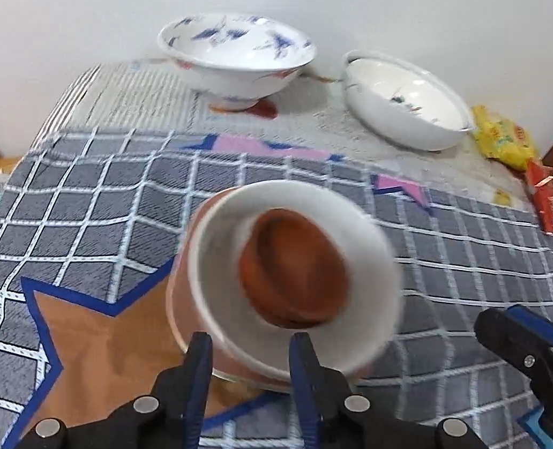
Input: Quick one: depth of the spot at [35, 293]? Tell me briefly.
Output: In camera coordinates, the spot at [35, 293] has a depth of 17.5 cm.
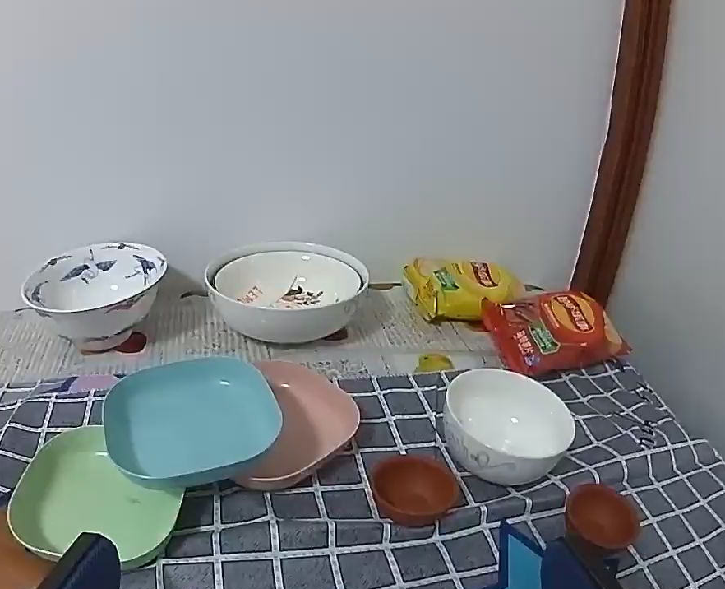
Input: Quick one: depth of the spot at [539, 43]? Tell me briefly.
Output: In camera coordinates, the spot at [539, 43] has a depth of 66.5 cm.
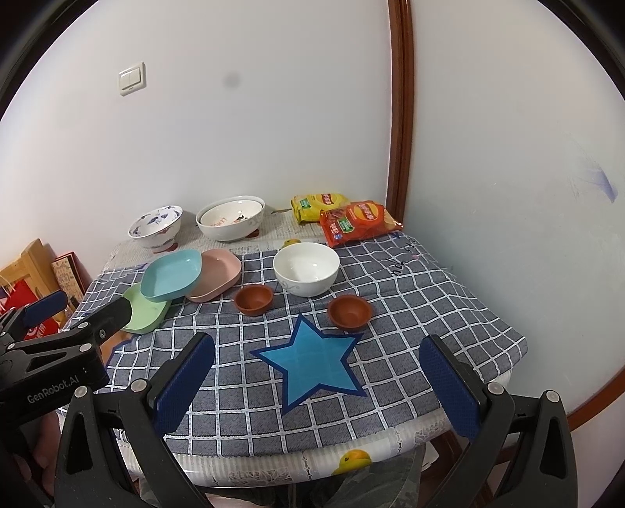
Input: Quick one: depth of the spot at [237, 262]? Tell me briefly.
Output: In camera coordinates, the spot at [237, 262] has a depth of 48.9 cm.
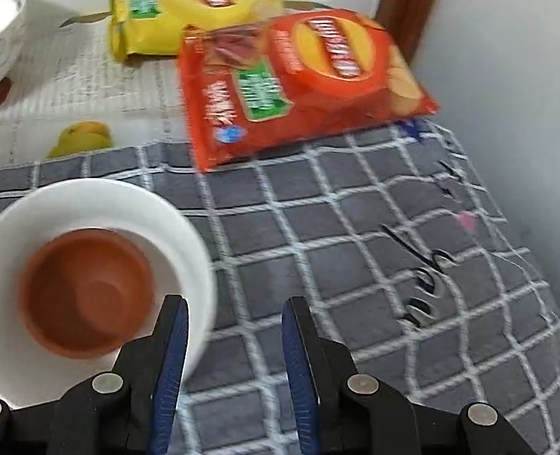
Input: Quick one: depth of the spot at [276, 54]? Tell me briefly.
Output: In camera coordinates, the spot at [276, 54] has a depth of 26.9 cm.
